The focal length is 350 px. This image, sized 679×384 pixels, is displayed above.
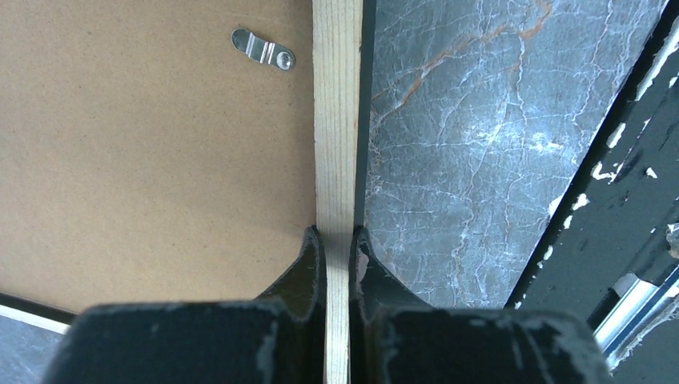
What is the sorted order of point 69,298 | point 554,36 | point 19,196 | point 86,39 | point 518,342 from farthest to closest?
point 69,298
point 19,196
point 86,39
point 554,36
point 518,342

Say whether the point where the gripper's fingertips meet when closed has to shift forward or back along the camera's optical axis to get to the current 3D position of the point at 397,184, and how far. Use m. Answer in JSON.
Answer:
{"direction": "forward", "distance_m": 0.030}

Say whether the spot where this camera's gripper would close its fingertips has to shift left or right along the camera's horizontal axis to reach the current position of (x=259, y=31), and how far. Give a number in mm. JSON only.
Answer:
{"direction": "left", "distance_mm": 33}

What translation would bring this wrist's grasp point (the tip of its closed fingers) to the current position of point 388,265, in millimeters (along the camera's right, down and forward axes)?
(28, 25, 59)

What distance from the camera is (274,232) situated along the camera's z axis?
0.612ft

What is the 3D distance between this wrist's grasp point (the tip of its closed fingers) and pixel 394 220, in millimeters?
51

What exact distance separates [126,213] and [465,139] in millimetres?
194

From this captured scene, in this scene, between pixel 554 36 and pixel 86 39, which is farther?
pixel 86 39

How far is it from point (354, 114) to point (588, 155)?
0.368ft

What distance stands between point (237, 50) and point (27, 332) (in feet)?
1.283

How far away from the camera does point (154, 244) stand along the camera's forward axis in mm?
212

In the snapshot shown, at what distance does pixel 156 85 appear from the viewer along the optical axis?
0.160m

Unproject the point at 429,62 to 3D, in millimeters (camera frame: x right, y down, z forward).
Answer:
(36, -56, 147)

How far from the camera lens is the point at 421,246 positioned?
19.6 centimetres

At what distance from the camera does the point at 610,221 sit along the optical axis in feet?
0.546

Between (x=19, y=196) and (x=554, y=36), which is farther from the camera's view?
(x=19, y=196)

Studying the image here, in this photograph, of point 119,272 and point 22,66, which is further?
point 119,272

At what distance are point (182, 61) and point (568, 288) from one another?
229 millimetres

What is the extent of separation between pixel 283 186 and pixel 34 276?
229 mm

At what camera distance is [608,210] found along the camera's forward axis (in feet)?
0.538

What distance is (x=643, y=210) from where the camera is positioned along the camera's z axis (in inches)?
6.31

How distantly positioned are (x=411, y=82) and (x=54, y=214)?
234 mm

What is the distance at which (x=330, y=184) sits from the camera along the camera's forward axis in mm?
132

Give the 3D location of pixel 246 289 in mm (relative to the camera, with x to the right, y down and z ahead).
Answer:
(-61, 59, 212)

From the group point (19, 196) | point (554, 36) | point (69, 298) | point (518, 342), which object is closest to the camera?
point (518, 342)

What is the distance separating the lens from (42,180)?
0.206 m

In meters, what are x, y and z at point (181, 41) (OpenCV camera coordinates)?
(-0.070, -0.065, 0.148)
